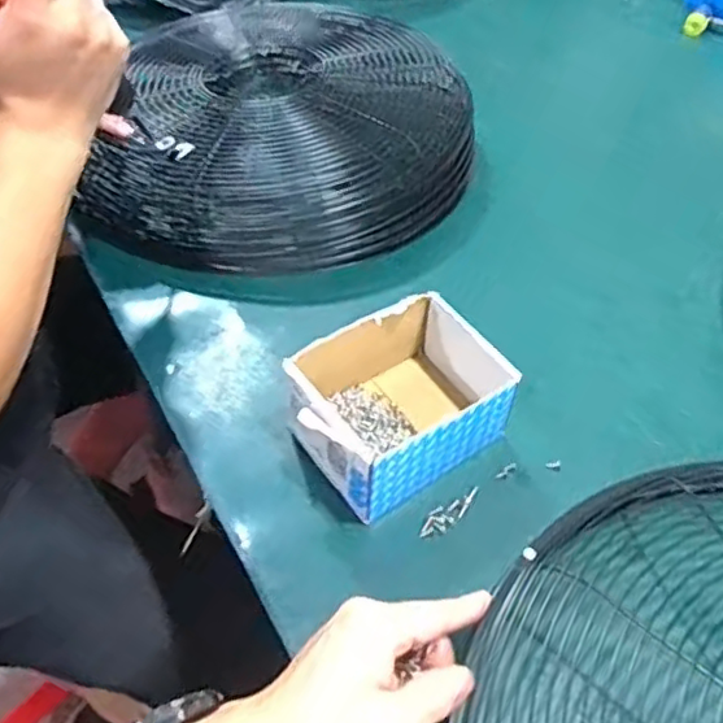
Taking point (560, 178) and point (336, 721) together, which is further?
point (560, 178)

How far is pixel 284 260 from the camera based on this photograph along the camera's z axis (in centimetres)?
65.5

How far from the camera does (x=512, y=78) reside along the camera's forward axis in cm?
85.4

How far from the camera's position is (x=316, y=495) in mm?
522

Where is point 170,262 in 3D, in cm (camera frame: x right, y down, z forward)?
(-16.9, -9.0, 65.4)

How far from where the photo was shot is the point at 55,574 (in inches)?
25.70

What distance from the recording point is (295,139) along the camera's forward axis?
0.68 meters

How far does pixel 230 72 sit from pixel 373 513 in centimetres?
49.8

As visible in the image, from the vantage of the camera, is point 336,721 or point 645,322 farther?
point 645,322

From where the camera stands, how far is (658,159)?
0.78m

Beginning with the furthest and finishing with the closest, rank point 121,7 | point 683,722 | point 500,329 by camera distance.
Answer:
point 121,7, point 500,329, point 683,722

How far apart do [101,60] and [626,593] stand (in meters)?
0.48

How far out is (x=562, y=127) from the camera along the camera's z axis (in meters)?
0.81

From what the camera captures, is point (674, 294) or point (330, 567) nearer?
point (330, 567)

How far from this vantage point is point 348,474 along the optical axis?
0.49 metres

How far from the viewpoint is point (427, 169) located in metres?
0.70

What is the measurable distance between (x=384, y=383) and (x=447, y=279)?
0.14m

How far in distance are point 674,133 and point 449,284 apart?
38.5 cm

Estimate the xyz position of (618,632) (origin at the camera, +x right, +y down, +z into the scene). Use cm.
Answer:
(15.6, 16.2, 45.9)

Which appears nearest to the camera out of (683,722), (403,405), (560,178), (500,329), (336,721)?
(336,721)

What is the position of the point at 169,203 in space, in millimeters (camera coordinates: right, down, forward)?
(-170, -142, 646)

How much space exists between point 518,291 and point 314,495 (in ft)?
0.89

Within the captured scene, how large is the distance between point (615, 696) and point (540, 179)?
492 millimetres
